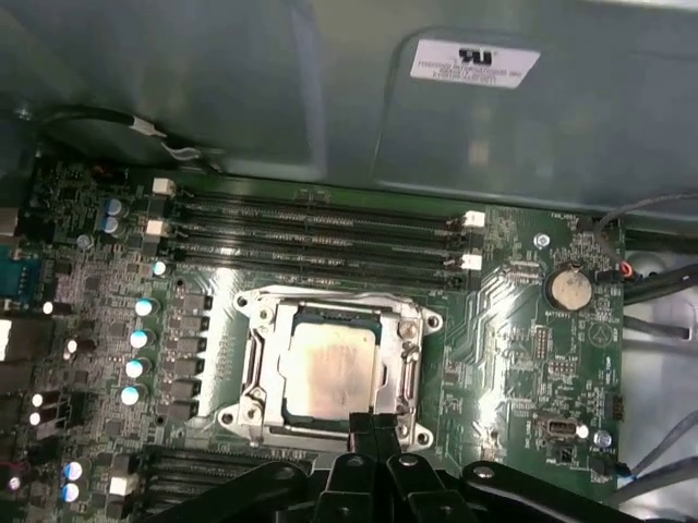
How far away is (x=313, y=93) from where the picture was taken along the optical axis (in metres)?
0.136

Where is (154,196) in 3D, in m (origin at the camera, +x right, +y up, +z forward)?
(-0.095, 0.035, 0.214)

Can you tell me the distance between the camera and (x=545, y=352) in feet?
0.698

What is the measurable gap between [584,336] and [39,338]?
26.2 cm

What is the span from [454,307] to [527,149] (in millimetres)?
85

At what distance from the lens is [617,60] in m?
0.102

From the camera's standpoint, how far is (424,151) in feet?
0.563

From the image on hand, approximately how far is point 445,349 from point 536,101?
4.87 inches

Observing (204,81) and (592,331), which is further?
(592,331)

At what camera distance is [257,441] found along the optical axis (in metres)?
0.203

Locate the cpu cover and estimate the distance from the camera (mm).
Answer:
(412, 347), 206 mm

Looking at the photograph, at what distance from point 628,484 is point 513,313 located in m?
0.086

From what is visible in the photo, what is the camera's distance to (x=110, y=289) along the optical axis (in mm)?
211

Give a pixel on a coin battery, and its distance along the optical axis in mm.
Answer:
(568, 288), 211 mm

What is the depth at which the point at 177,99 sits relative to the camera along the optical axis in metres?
0.154

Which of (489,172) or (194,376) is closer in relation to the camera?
(489,172)

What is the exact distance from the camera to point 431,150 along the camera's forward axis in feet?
0.557

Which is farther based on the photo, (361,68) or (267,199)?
(267,199)

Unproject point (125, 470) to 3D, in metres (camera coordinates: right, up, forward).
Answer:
(-0.095, -0.088, 0.184)
